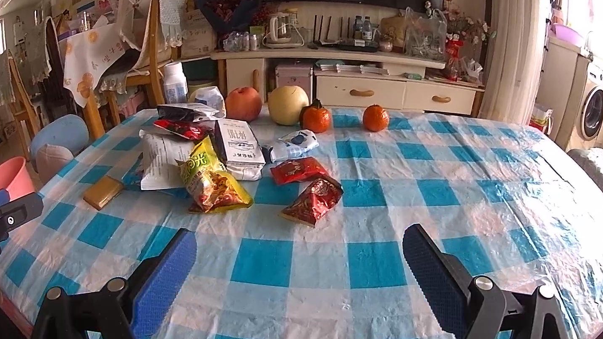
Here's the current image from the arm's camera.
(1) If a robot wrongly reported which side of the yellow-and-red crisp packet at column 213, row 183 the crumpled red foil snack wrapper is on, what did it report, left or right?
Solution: left
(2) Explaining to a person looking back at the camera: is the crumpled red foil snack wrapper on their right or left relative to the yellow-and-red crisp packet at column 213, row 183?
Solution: left
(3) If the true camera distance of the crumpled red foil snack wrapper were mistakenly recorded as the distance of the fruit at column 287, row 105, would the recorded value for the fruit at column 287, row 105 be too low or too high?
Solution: too low
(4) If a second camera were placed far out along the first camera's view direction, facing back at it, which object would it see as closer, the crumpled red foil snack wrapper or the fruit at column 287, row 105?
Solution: the fruit
